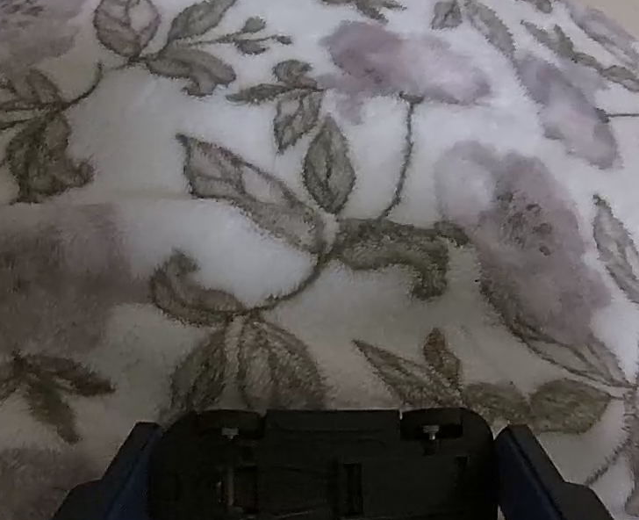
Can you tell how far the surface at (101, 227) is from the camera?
about 5.3 inches
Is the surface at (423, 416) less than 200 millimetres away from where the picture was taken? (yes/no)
yes
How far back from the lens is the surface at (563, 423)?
about 5.4 inches
